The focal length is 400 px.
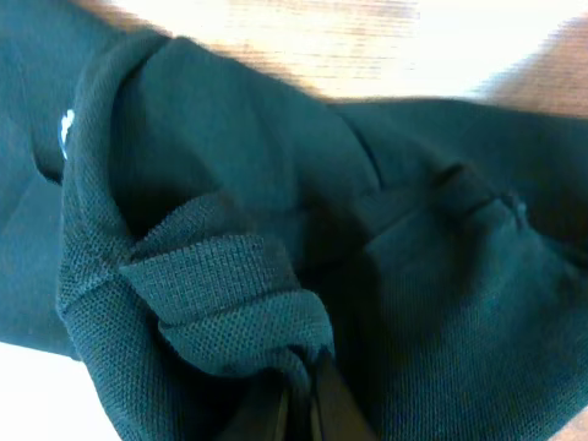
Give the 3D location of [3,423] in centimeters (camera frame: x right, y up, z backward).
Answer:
(-18.1, -12.6, -24.9)

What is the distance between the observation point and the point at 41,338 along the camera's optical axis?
215mm

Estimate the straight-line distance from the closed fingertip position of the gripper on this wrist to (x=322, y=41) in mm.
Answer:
170

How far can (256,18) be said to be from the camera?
0.648ft

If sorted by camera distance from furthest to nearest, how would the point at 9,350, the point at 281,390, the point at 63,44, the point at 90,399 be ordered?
the point at 90,399 → the point at 9,350 → the point at 63,44 → the point at 281,390

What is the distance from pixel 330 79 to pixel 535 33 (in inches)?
4.93

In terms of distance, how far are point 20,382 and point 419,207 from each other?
252mm

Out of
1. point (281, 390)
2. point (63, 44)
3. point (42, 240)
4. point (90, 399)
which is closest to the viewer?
point (281, 390)

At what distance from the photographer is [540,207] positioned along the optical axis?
22.6 cm

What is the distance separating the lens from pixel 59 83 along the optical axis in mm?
183

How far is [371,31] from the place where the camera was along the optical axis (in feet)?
0.69

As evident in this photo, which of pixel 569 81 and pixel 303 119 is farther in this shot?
pixel 569 81

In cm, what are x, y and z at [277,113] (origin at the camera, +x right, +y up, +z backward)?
(-0.8, 5.2, -19.2)

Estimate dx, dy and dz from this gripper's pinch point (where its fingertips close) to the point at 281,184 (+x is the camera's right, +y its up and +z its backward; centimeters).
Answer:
(-0.8, 5.2, -10.1)

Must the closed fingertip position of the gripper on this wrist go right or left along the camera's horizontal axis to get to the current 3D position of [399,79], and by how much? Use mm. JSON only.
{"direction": "right", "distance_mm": 58}

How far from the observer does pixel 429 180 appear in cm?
20.6

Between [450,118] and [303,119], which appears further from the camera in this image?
[450,118]

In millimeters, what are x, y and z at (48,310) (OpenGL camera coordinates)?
(-129, -47, -211)

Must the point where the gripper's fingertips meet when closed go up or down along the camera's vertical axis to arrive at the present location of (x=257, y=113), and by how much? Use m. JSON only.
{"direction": "up", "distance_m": 0.084}

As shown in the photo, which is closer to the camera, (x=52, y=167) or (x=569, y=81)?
(x=52, y=167)

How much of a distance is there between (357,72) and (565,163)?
0.433 ft

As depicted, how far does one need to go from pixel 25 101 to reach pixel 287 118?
12.2 cm

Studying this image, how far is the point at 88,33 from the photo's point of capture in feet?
0.58

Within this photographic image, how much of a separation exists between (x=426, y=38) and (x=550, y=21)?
77 mm

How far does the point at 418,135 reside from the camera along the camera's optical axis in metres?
0.21

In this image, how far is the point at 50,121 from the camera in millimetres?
187

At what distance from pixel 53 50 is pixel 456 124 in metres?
0.20
